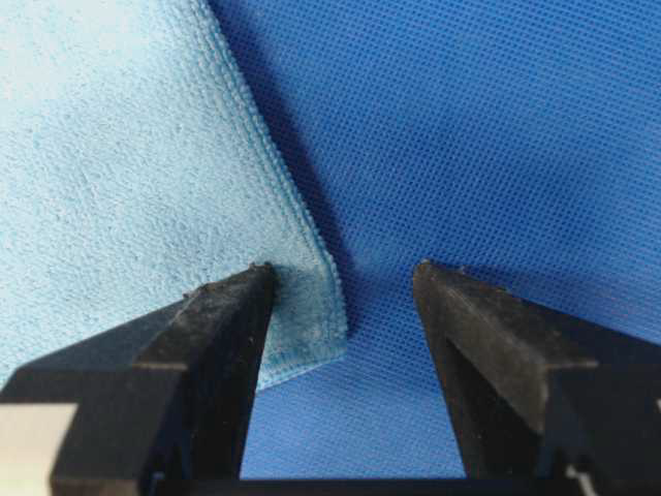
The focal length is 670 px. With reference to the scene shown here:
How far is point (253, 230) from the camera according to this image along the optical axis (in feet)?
0.446

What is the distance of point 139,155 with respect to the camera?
0.136 meters

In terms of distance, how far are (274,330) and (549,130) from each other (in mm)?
70

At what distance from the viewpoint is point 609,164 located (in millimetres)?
128

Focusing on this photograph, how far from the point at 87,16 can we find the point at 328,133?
53 millimetres

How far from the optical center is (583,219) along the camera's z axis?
0.428ft

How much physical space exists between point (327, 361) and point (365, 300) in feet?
0.050

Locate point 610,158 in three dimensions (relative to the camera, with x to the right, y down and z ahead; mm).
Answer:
(54, -19, 128)

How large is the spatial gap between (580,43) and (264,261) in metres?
0.075

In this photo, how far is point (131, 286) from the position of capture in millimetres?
150

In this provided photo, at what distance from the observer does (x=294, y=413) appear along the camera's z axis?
5.74 inches

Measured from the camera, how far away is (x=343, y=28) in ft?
0.431

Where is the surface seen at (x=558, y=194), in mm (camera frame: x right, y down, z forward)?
(45, -12, 130)

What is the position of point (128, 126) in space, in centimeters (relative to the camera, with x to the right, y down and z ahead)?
(-4.0, -2.6, 13.6)

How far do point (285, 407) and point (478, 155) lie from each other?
6.7 centimetres

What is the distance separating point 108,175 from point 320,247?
4.6 centimetres

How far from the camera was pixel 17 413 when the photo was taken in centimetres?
7.2

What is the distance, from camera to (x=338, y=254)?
138 mm
